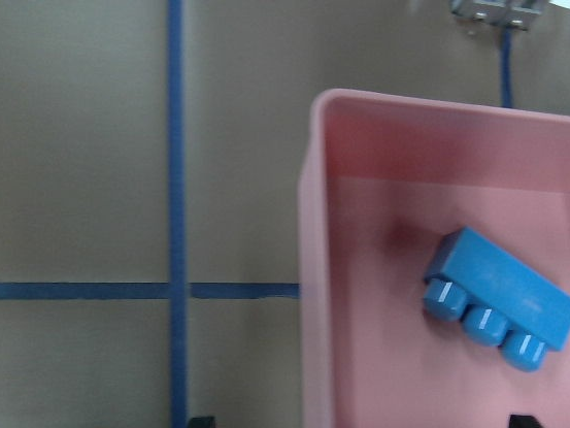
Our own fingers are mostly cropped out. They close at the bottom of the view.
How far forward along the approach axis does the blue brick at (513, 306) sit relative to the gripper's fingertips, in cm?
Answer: 15.5 centimeters.
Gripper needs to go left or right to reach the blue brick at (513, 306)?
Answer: Right.
